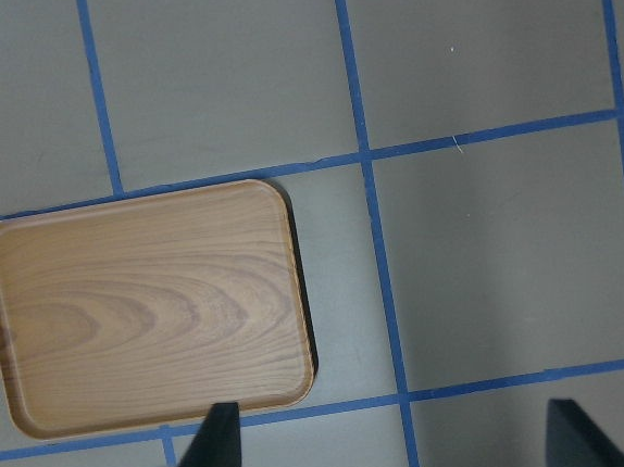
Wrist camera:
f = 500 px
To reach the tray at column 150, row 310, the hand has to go left.
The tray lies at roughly 0.50 metres from the camera.
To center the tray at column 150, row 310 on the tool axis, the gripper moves 0.21 metres to the left and 0.06 metres down.
